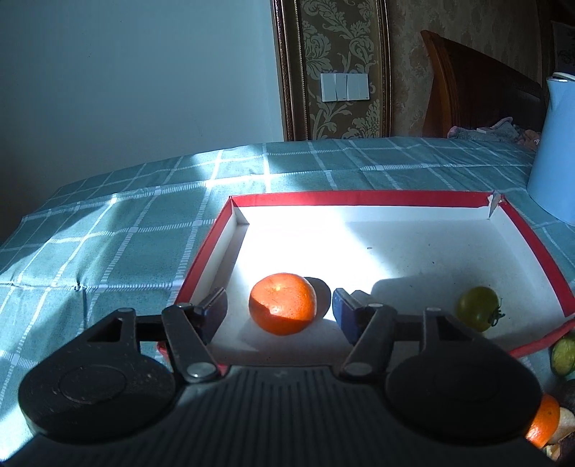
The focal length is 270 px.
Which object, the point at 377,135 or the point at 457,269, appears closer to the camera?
the point at 457,269

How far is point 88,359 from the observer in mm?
53

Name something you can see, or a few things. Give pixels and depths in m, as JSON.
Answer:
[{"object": "shallow red box", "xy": [359, 198], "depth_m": 0.267}, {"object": "orange", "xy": [283, 304], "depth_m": 0.156}, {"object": "green tomato", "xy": [478, 313], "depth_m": 0.136}]

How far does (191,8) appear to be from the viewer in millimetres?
512

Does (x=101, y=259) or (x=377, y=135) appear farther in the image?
(x=377, y=135)

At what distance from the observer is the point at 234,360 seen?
0.522 ft

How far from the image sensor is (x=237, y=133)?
29.24 inches

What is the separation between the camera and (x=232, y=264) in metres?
0.239

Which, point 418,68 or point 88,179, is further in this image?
point 418,68

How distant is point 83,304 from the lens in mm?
204

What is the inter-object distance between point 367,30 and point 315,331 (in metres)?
0.877

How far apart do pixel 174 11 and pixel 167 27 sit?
0.172 ft

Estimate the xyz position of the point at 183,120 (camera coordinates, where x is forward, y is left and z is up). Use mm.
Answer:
(684, 276, 302)

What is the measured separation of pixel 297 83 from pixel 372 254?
607mm

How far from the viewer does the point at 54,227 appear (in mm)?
339

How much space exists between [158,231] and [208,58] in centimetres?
55.8

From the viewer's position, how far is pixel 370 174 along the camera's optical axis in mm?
383

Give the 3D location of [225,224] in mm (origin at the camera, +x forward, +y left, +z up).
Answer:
(260, 54, 3)
